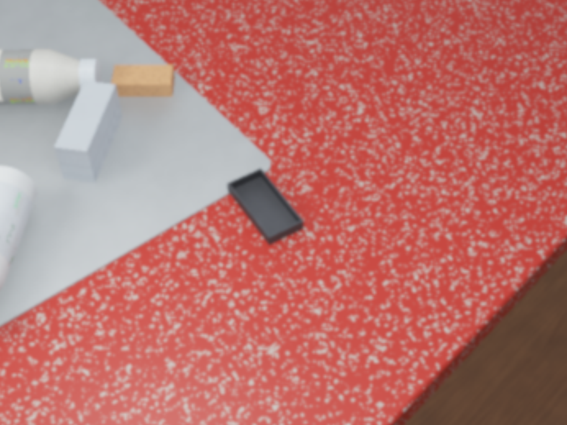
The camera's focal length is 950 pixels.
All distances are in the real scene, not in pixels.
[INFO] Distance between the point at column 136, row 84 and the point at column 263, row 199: 16.6 centimeters
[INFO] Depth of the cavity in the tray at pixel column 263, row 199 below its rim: 0.8 centimeters
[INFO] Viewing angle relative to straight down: 40 deg
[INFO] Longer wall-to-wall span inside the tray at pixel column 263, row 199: 6.3 centimeters
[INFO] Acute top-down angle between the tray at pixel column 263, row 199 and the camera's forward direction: 30 deg
